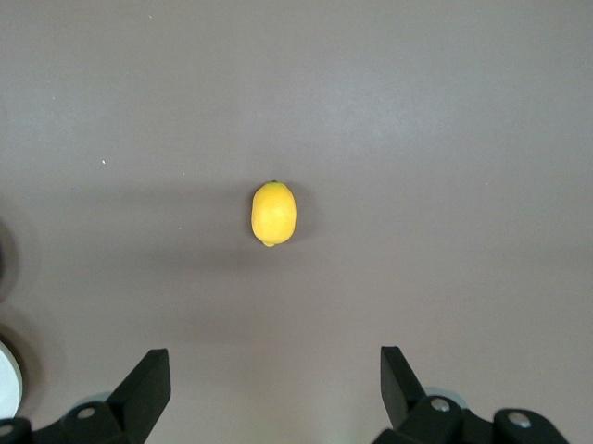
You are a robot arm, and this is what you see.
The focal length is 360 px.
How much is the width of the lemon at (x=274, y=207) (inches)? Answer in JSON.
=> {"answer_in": 2.3}
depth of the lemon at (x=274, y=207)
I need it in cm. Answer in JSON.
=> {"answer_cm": 46.8}
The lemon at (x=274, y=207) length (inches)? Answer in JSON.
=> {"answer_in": 3.5}
